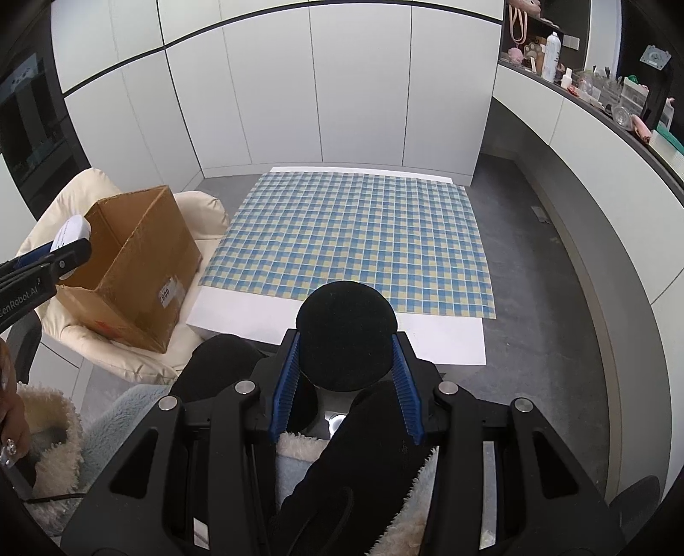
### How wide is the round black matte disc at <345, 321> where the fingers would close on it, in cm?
4.2 cm.

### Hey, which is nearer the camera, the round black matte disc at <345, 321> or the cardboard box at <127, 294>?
The round black matte disc.

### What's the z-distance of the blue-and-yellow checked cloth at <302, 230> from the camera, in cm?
57.5 cm.

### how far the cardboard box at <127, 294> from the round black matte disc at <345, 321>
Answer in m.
0.427 m.

